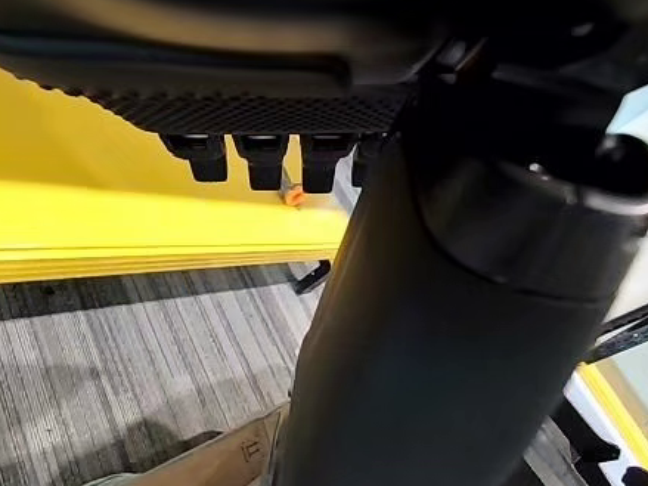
what's the real distance the spot at (489, 200) to the spot at (478, 473)
[cm] Round it. Number only. 5
what's the real distance the spot at (396, 334) to the spot at (552, 315)
[cm] Round it. Number only. 2
what's the real distance the spot at (334, 474) to the spot at (496, 402)
[cm] Round it. Number only. 4
Find the distance between the spot at (396, 334) and the camera. [cm] Round it. Number only. 8
Please report the distance between the lens and the spot at (478, 473). [cm] Round it. Number only. 8
What's the camera-distance offset of the spot at (177, 340) beyond the spot at (496, 402) in cm? Round it. Number only. 81
what depth is the spot at (334, 474) at
[cm] Round it. Number only. 9
Please tell me the depth of the spot at (552, 315) as seen from the camera. [cm] Round it. Number only. 7
